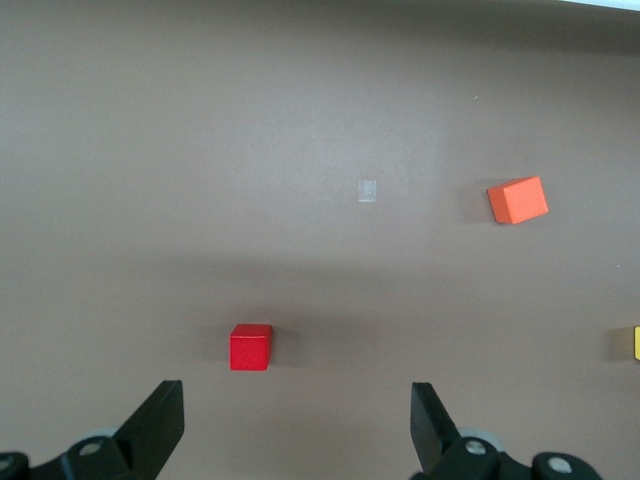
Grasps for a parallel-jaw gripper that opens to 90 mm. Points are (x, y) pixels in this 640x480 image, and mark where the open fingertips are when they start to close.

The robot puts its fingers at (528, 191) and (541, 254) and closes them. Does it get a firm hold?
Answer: No

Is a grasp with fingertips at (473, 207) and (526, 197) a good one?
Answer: No

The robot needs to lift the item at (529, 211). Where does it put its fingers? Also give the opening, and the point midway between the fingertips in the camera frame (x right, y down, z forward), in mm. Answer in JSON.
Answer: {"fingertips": [[507, 167], [523, 231]], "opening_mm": 89, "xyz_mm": [261, -61, 524]}

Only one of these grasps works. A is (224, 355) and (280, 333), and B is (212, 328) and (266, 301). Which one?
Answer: A

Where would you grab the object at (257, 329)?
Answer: [[227, 344], [277, 344]]

